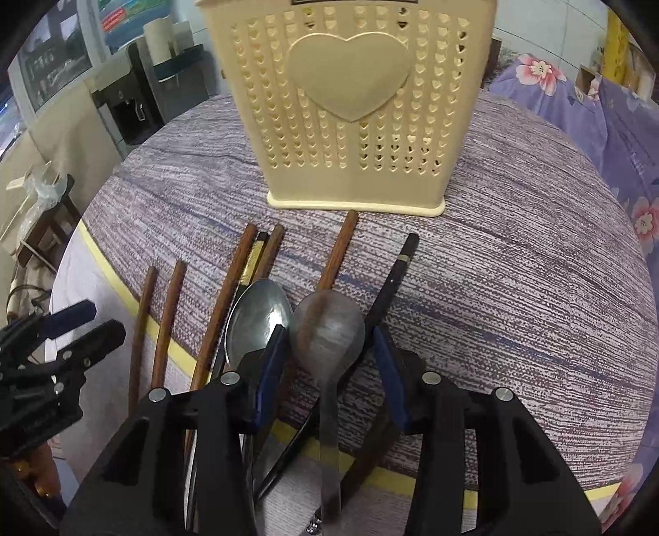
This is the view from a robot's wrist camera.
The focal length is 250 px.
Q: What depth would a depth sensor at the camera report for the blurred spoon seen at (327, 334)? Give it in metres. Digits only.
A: 0.112
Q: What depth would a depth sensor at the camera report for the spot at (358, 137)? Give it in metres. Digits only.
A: 0.126
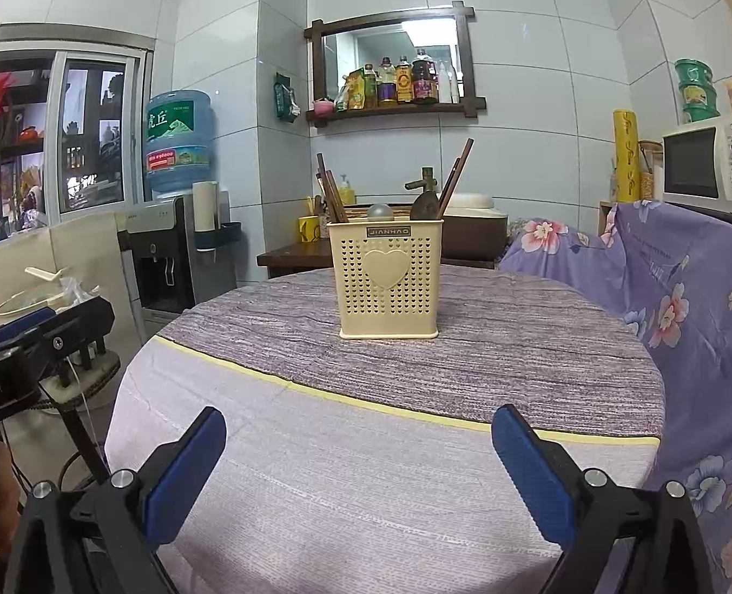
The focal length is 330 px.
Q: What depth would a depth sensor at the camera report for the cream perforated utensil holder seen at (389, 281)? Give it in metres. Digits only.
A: 0.415
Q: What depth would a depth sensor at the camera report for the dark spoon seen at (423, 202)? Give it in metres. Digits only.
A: 0.418
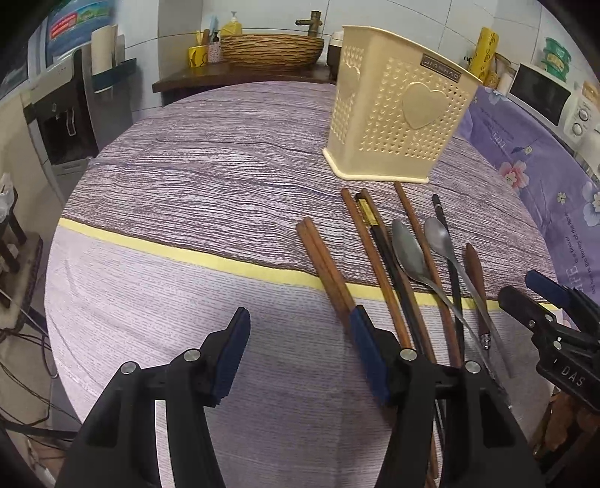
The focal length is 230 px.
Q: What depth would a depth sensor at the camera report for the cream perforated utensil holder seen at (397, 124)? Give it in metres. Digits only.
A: 0.178
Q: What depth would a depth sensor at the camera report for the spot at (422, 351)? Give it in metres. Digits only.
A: 0.126
